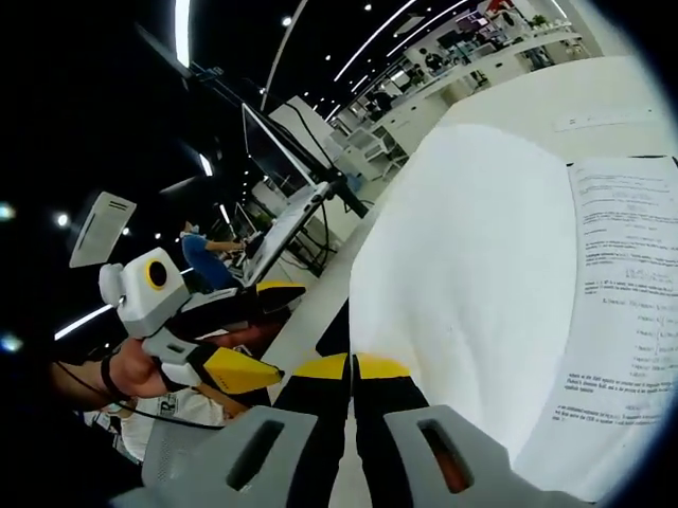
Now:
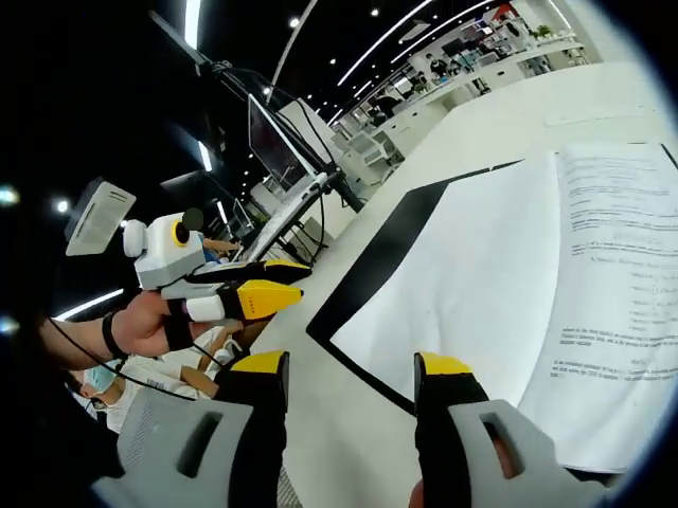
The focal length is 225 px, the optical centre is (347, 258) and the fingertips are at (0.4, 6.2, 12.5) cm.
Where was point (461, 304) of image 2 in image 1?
[475, 326]
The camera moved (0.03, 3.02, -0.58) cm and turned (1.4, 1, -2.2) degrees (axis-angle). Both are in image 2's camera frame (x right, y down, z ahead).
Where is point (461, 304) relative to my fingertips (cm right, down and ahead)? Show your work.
In image 1: (475, 326)
Lens distortion: too large to triangulate
Depth ≈ 15.7 cm
Right of the camera ≈ 8.9 cm
Down from the camera ≈ 3.5 cm
Offset = (right, down, depth) - fingertips = (8.9, 3.5, 15.7) - (0.4, 6.2, 12.5) = (8.5, -2.7, 3.2) cm
Between the fingers? no
